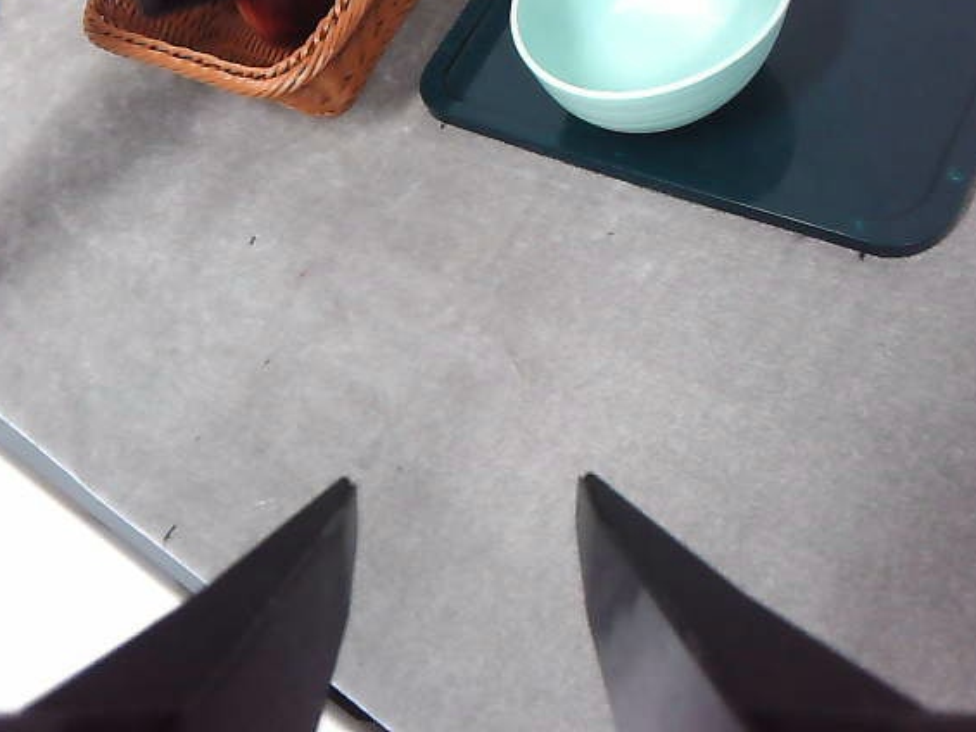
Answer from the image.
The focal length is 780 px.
With respect to the fingers, the plum located at column 285, row 7 is located on the left.
Aligning the claw with the white ledge located at column 0, row 579 in the gripper frame takes 23.2 cm to the left and 19.4 cm down.
The axial distance from the jaws to the white ledge located at column 0, row 579 is 21.4 cm.
In the pointing direction, the distance still to close between the jaws and the plum located at column 285, row 7 is 35.5 cm.
